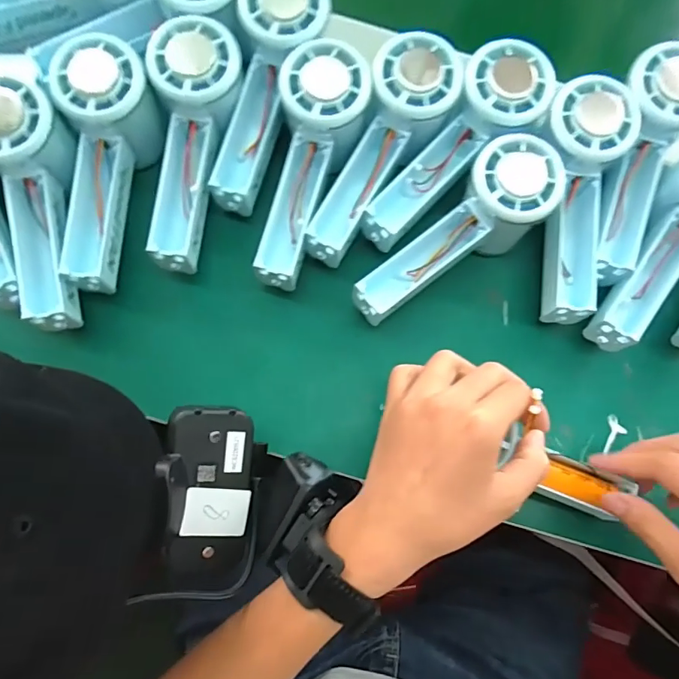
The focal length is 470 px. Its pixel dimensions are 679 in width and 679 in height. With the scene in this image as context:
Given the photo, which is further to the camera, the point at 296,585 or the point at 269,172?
the point at 269,172

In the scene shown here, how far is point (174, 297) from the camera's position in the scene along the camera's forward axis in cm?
34.4

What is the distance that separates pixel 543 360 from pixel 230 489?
0.792 ft

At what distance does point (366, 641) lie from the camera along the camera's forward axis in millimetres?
358

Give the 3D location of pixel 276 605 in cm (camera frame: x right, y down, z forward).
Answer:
(-3.5, 14.6, 23.6)

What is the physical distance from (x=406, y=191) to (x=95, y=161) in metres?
0.21

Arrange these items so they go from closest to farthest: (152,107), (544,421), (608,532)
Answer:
(544,421), (608,532), (152,107)

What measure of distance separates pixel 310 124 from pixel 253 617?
30.2 centimetres

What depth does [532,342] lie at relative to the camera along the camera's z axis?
0.35 metres

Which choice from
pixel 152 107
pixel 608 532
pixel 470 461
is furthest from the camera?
pixel 152 107

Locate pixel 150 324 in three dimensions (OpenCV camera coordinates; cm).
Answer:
(-13.3, -0.7, 34.1)

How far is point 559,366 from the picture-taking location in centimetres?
35.0

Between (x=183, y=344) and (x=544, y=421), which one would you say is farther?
(x=183, y=344)

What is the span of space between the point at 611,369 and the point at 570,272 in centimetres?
7.8

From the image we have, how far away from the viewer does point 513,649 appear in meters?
0.37

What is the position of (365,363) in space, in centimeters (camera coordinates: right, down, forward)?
(1.9, 2.2, 34.9)

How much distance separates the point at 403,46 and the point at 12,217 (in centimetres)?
27.4

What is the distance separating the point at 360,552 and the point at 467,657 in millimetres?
228

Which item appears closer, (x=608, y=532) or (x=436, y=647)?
(x=608, y=532)

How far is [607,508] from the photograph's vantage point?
0.911 feet

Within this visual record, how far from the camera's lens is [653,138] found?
352 millimetres

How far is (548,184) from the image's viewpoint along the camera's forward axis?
0.32 meters

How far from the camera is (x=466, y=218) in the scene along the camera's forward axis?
1.114ft
